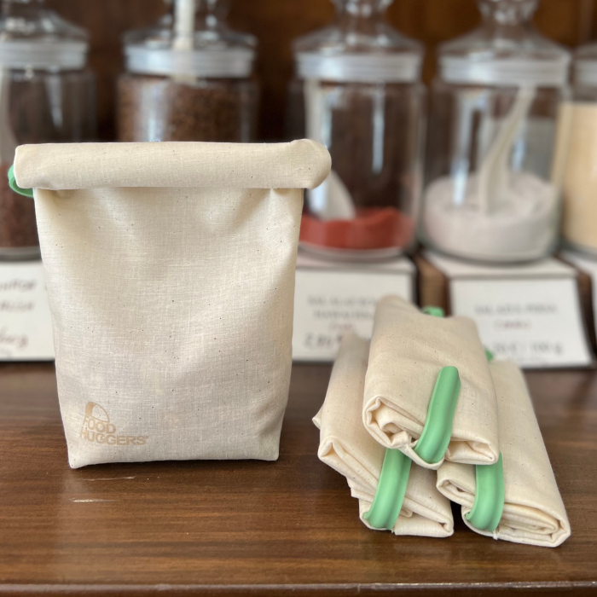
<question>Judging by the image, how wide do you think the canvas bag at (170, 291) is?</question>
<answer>205 mm.</answer>
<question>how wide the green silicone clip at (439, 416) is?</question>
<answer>16 mm.</answer>
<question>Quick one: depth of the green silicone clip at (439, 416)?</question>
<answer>630 mm.</answer>
